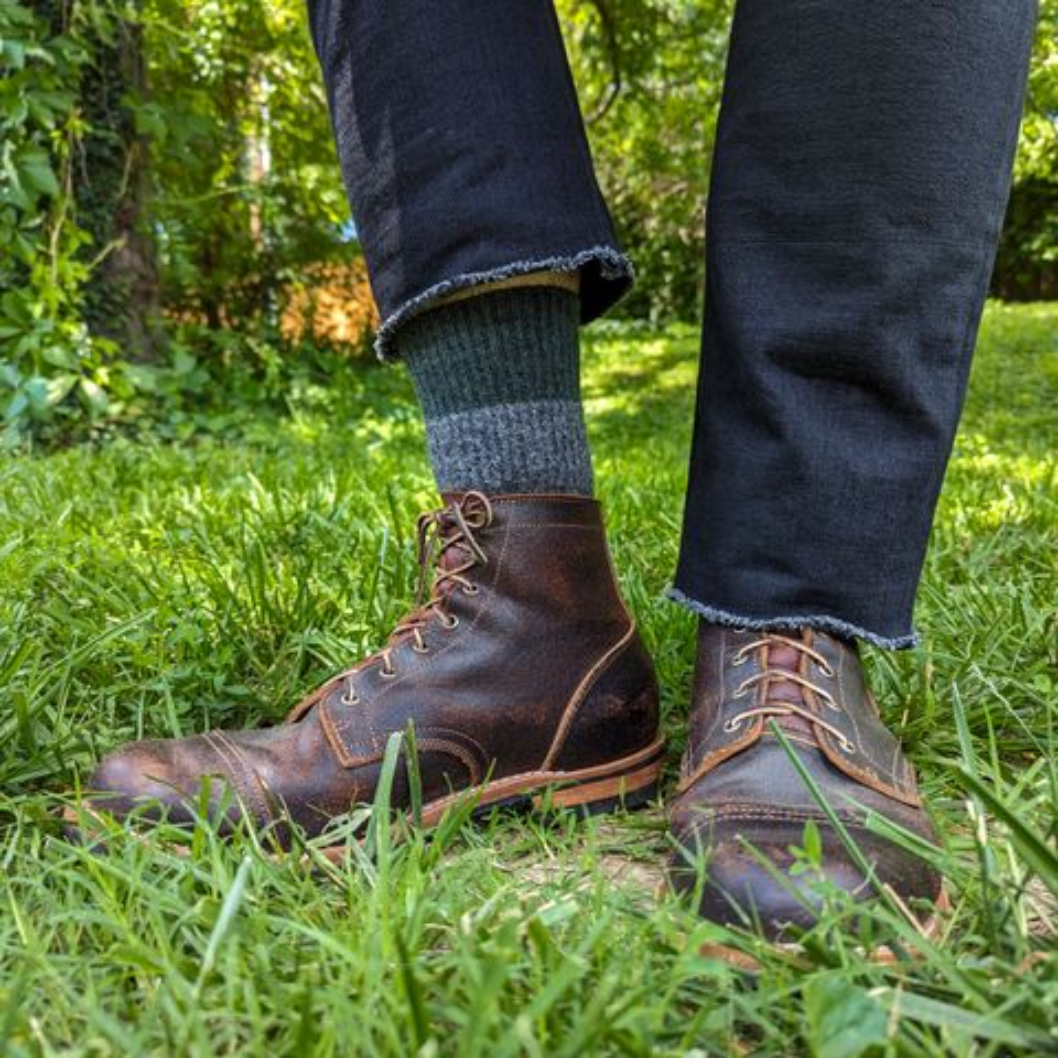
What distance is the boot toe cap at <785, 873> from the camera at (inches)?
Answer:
26.8
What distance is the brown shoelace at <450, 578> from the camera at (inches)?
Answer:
32.4
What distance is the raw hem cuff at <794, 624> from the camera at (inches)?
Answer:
30.2
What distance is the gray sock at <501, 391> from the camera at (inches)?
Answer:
31.9
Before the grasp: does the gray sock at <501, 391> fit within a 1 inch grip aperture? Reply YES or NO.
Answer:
NO
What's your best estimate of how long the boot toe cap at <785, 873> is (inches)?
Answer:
4.4
